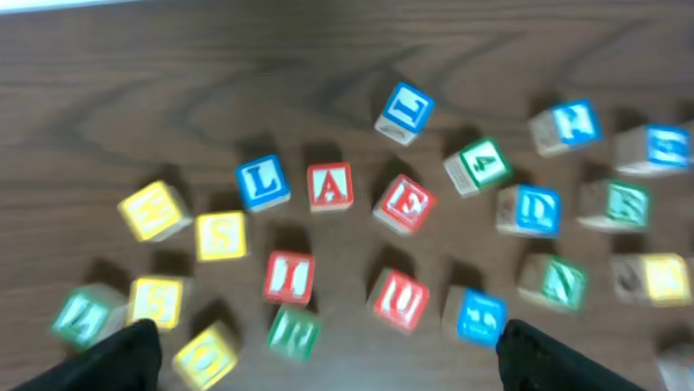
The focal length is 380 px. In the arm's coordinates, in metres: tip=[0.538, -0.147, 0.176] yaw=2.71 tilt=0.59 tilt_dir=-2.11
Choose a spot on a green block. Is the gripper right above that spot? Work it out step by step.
Green block: at (296, 326)
Where the gripper would land: (307, 290)
Offset right in the picture: about -0.007 m
Offset up in the picture: about -0.024 m
Picture right, in the arm's axes = (cos(yaw), sin(yaw)) = (cos(2.71), sin(2.71)) = (-0.908, 0.418)
Picture up, in the arm's axes = (-sin(yaw), cos(yaw)) = (-0.418, -0.908)
Move = offset right * picture right + offset up * picture up = -0.007 * (-0.908, 0.418) + (-0.024) * (-0.418, -0.908) = (0.016, 0.019) m
Target = tip + move = (0.538, -0.147) + (0.016, 0.019) = (0.554, -0.128) m
Length of the move = sqrt(0.016^2 + 0.019^2) = 0.025 m
Lined up (within 0.02 m)? 0.025 >= 0.02, so no
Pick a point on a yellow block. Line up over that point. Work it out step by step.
Yellow block: at (221, 226)
Where the gripper would land: (307, 290)
Offset right in the picture: about -0.057 m
Offset up in the picture: about 0.042 m
Picture right, in the arm's axes = (cos(yaw), sin(yaw)) = (cos(2.71), sin(2.71)) = (-0.908, 0.418)
Picture up, in the arm's axes = (-sin(yaw), cos(yaw)) = (-0.418, -0.908)
Move = offset right * picture right + offset up * picture up = -0.057 * (-0.908, 0.418) + 0.042 * (-0.418, -0.908) = (0.034, -0.062) m
Target = tip + move = (0.538, -0.147) + (0.034, -0.062) = (0.572, -0.209) m
Length of the move = sqrt(0.034^2 + (-0.062)^2) = 0.071 m
Lined up before the move (within 0.02 m)? 0.071 >= 0.02, so no
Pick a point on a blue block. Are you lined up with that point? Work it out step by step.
Blue block: at (262, 183)
Where the gripper would land: (307, 290)
Offset right in the picture: about -0.031 m
Offset up in the picture: about 0.072 m
Picture right, in the arm's axes = (cos(yaw), sin(yaw)) = (cos(2.71), sin(2.71)) = (-0.908, 0.418)
Picture up, in the arm's axes = (-sin(yaw), cos(yaw)) = (-0.418, -0.908)
Move = offset right * picture right + offset up * picture up = -0.031 * (-0.908, 0.418) + 0.072 * (-0.418, -0.908) = (-0.002, -0.078) m
Target = tip + move = (0.538, -0.147) + (-0.002, -0.078) = (0.536, -0.225) m
Length of the move = sqrt((-0.002)^2 + (-0.078)^2) = 0.078 m
Lined up (within 0.02 m)? 0.078 >= 0.02, so no
